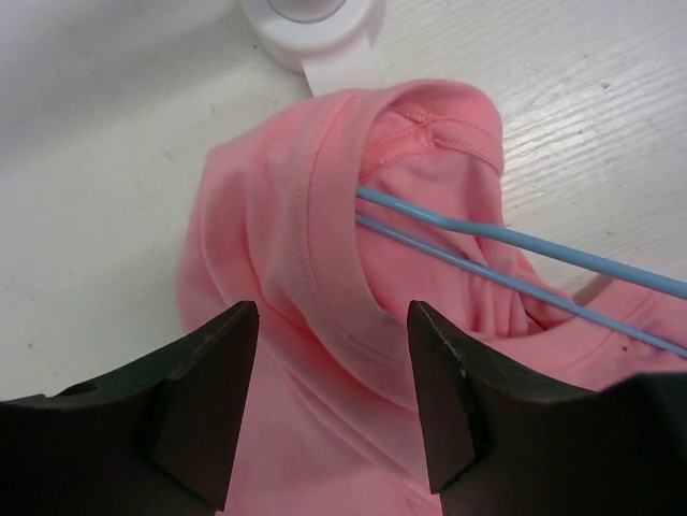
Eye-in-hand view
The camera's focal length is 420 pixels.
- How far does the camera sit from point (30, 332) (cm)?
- It's about 21.8 centimetres away.
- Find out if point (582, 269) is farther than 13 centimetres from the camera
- yes
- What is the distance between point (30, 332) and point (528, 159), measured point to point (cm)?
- Roughly 26.2 centimetres.
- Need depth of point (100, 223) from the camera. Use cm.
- Close to 20.6 centimetres.
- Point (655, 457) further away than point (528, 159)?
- no
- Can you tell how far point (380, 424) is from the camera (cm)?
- 16.2 centimetres.
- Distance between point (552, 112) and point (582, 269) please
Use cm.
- My estimate is 7.0 centimetres.
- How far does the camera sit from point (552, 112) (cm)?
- Somewhere near 17.9 centimetres.
